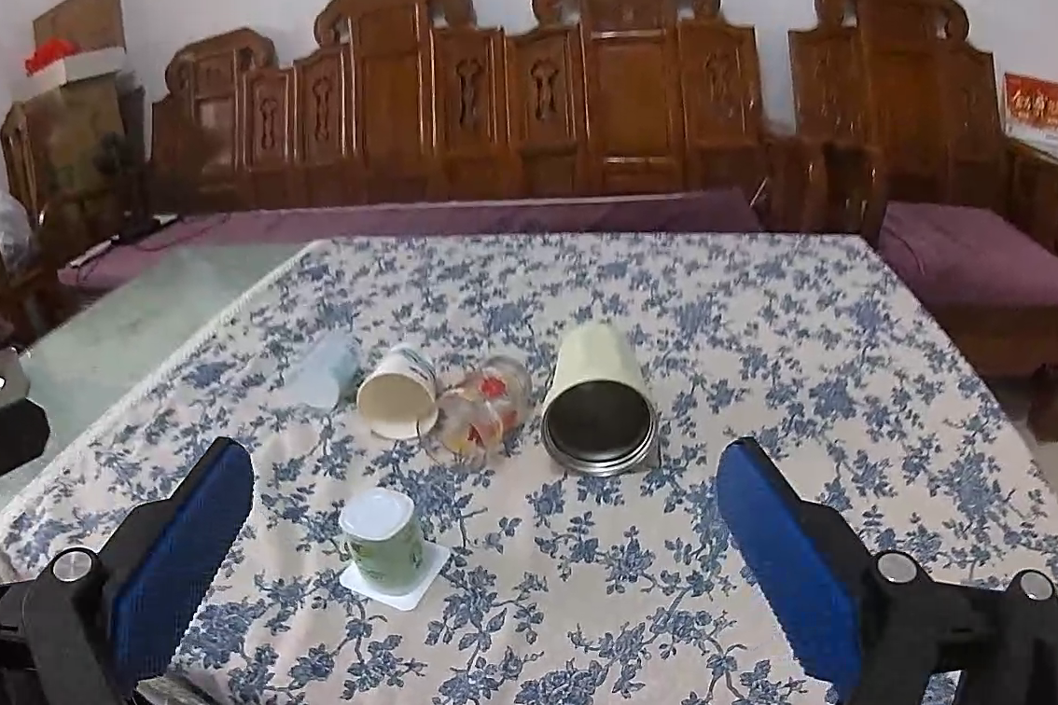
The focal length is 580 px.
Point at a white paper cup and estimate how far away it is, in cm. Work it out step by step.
Position in the image: (396, 395)
Edges: (357, 392), (436, 392)
Apparent size = 436 - 357 = 79 px
True size ≈ 7.0 cm
Depth = focal length * true size / apparent size = 580 * 7.0 / 79 = 51.4 cm
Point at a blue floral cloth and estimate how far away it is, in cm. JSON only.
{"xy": [593, 656], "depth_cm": 28.9}
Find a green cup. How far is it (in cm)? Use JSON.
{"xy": [382, 530], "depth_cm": 33.2}
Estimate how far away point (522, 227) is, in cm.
134.8
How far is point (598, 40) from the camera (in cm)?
145.7
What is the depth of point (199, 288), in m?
0.917
